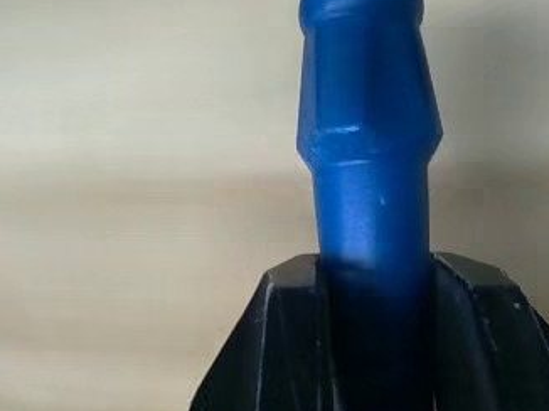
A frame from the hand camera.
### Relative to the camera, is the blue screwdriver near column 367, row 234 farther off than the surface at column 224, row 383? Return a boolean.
true

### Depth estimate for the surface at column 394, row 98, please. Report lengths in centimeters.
~9.2 cm

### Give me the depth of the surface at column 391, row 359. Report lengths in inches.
~3.5 in

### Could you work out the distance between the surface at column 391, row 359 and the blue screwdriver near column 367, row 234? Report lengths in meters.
~0.017 m

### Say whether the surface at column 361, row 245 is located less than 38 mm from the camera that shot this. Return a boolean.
false

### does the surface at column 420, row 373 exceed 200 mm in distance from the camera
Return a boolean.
false

